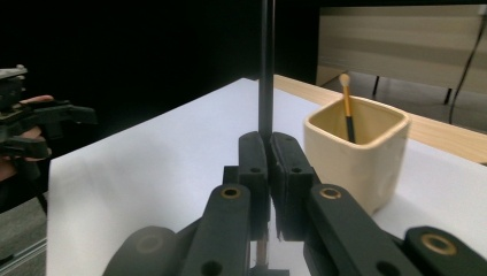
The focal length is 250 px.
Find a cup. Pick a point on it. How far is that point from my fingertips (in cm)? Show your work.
Where the fingertips would meet: pixel (262, 156), depth: about 11.2 cm
Cup: pixel (357, 166), depth: about 22.4 cm
Ahead = object depth - fingertip depth = 22.4 - 11.2 = 11.2 cm
Right of the fingertips: about 9.5 cm
Down from the fingertips: about 1.7 cm
Straight-line distance = sqrt(ahead^2 + right^2 + down^2) = sqrt(11.2^2 + 9.5^2 + 1.7^2) = 14.8 cm
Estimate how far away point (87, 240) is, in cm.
32.4
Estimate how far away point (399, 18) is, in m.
1.245
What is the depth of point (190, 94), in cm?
103.0
